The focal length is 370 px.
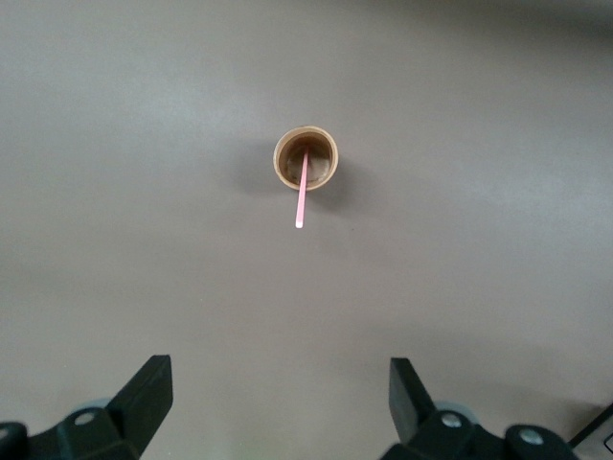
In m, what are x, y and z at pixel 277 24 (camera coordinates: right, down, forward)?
(-0.050, -0.325, 0.577)

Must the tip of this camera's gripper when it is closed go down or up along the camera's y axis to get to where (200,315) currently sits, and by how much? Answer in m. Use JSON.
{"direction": "down", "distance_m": 0.082}

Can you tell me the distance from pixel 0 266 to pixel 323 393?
587 mm

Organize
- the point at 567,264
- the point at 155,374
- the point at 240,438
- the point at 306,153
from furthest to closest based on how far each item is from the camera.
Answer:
the point at 240,438
the point at 567,264
the point at 306,153
the point at 155,374

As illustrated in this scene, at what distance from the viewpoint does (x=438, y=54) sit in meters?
0.577

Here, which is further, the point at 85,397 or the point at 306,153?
the point at 85,397

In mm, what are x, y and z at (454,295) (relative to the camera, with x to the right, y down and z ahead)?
(241, 106, 611)

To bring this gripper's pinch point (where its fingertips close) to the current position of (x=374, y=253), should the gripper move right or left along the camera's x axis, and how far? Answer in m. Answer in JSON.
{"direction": "right", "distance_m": 0.119}

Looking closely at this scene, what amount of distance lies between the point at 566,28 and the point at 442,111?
0.744 feet

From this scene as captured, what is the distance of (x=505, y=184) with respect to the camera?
1.947ft

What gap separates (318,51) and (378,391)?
56.7 cm

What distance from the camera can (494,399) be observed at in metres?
0.626

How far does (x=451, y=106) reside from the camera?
0.584 metres

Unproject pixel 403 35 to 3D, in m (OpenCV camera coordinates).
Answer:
(0.148, -0.306, 0.575)

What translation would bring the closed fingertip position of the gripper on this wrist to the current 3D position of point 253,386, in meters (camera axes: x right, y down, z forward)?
(-0.084, 0.206, 0.468)

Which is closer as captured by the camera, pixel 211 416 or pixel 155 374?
pixel 155 374

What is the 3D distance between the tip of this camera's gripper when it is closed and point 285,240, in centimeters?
44.7

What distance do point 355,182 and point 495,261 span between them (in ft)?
0.865

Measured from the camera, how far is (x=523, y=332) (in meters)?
0.614

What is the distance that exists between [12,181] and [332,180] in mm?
527

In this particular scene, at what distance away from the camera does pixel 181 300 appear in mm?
620

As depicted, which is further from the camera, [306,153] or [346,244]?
[346,244]

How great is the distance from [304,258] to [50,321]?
1.470 feet

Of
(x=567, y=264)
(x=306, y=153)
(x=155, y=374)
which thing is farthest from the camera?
(x=567, y=264)

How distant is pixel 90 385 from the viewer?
0.637 metres

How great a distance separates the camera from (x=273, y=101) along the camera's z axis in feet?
1.929

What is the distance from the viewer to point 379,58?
0.579 meters
